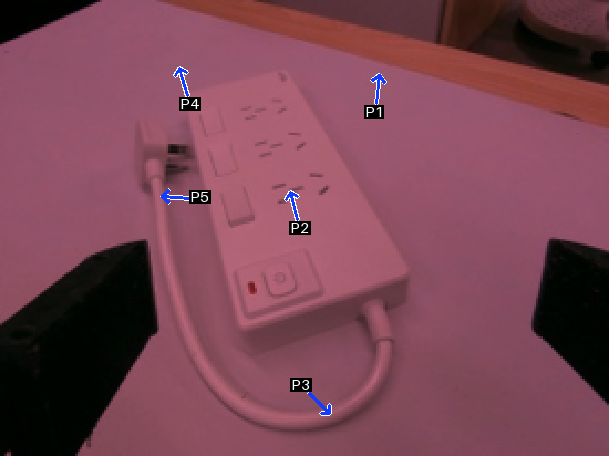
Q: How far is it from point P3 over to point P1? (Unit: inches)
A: 11.4 in.
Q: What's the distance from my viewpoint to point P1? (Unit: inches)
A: 14.3 in.
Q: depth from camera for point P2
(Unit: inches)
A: 9.4 in.
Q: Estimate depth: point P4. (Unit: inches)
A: 15.7 in.
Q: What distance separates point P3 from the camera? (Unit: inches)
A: 6.9 in.
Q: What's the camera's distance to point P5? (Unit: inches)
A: 10.0 in.
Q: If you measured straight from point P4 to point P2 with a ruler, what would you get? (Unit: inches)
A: 9.3 in.
